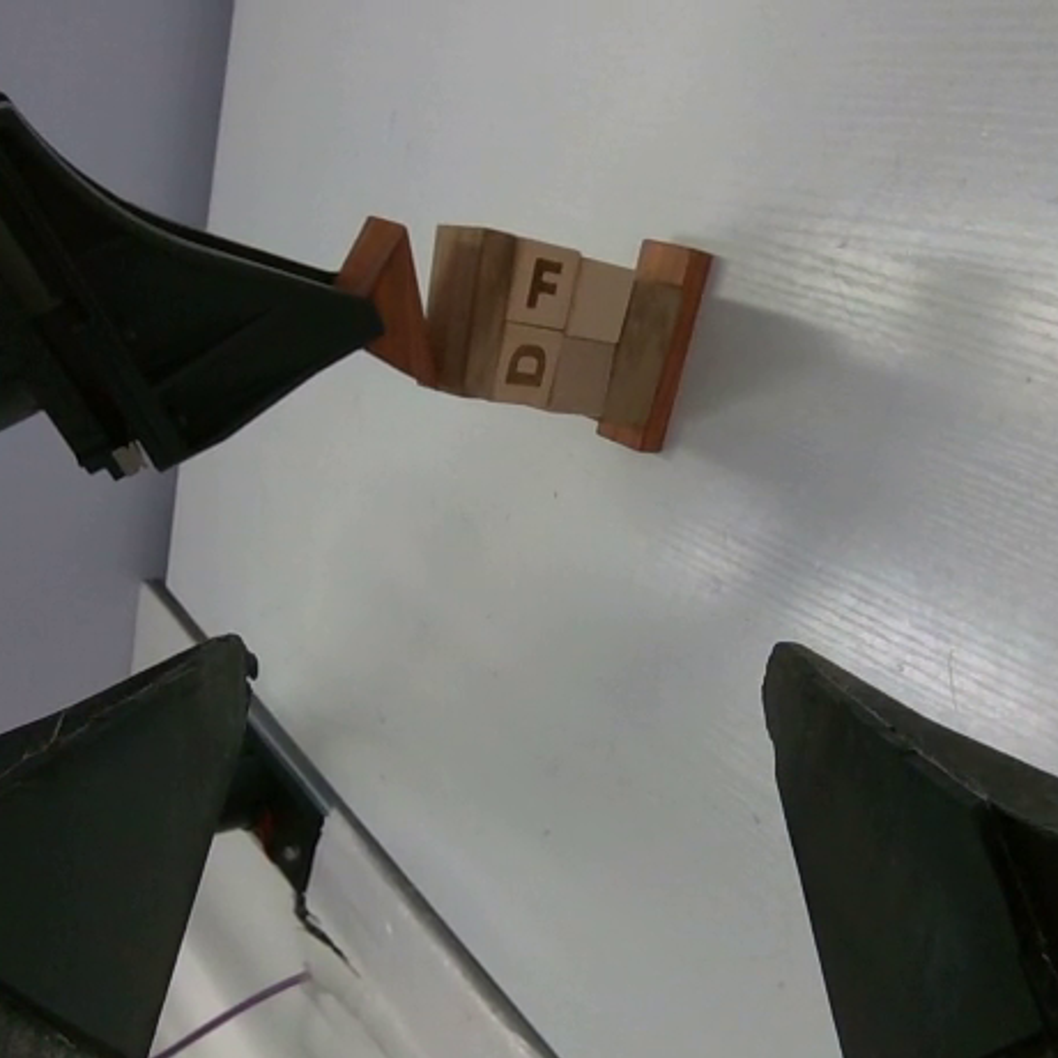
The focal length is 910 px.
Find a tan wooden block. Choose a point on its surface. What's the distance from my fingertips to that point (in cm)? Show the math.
Where the fingertips would meet: pixel (503, 659), depth ~ 14.9 cm
Tan wooden block: pixel (546, 274), depth ~ 33.3 cm
Forward = object depth - fingertip depth = 33.3 - 14.9 = 18.4 cm
Right of the fingertips ~ 0.9 cm
Down from the fingertips ~ -11.9 cm
Straight-line distance = sqrt(forward**2 + right**2 + down**2) = sqrt(18.4**2 + 0.9**2 + (-11.9)**2) = 21.9 cm
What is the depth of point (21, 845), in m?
0.086
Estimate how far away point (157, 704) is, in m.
0.116
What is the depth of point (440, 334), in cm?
33.2
